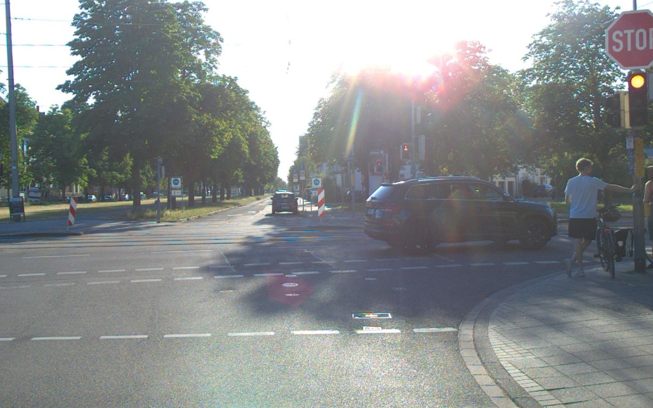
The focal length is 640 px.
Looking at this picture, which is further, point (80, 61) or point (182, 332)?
point (80, 61)

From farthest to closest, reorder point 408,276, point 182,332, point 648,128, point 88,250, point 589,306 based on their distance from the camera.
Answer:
point 648,128, point 88,250, point 408,276, point 589,306, point 182,332

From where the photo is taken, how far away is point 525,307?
8186 millimetres

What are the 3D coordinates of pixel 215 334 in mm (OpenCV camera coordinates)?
(-1244, 1394, 7184)

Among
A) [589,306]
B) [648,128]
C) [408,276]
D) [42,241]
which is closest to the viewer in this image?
[589,306]

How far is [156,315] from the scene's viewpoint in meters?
8.10

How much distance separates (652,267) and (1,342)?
973 centimetres

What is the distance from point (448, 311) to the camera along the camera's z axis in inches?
325

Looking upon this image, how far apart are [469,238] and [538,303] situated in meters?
6.20

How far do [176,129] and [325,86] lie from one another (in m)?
13.7

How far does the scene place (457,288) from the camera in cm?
996

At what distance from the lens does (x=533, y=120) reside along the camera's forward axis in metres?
32.7

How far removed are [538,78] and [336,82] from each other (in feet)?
54.1

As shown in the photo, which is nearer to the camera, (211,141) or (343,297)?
(343,297)

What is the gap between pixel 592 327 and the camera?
267 inches

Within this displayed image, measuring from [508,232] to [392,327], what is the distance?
8214mm

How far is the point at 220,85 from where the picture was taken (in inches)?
1820

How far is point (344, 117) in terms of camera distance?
4476 centimetres

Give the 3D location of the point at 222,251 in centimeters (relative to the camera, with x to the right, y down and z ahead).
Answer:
(-253, 110, 1555)

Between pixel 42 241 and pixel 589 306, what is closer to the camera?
pixel 589 306

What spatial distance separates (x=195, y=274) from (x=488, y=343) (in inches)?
255

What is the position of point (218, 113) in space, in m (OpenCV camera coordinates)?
(-7.58, -6.08, 45.07)

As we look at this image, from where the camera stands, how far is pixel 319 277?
1113 cm
